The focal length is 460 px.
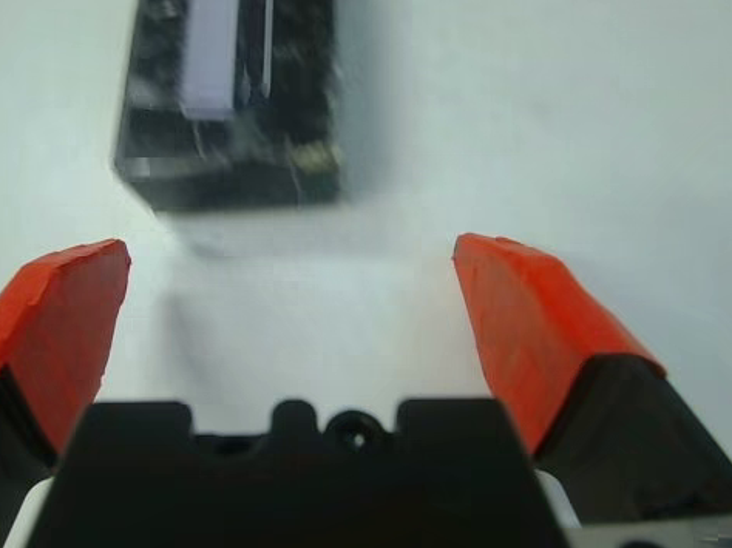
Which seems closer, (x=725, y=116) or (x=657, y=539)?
(x=657, y=539)

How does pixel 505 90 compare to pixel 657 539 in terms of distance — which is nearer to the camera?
pixel 657 539

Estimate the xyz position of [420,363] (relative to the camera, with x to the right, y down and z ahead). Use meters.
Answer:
(0.013, 0.022, 0.118)

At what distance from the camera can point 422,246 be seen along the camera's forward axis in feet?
0.42

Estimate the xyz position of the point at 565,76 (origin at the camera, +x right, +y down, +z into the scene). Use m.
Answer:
(0.055, -0.055, 0.144)

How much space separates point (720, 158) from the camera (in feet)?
0.45

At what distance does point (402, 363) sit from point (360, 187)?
0.05 metres

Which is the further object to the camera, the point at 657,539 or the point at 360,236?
the point at 360,236

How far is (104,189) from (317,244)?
0.07 metres

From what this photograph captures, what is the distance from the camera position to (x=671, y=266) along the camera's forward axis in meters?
0.13

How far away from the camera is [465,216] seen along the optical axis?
0.13 meters

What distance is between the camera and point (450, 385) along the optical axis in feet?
0.38

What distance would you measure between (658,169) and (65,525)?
15.1cm

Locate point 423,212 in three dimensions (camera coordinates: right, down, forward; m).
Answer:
(0.015, -0.017, 0.131)

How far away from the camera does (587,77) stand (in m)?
0.14

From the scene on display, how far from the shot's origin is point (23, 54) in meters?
0.14

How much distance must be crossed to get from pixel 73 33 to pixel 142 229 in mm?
79

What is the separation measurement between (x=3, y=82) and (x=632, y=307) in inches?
7.87

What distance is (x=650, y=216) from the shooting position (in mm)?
132

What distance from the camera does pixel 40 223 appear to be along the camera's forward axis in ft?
0.42

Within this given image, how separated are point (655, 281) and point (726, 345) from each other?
21 mm
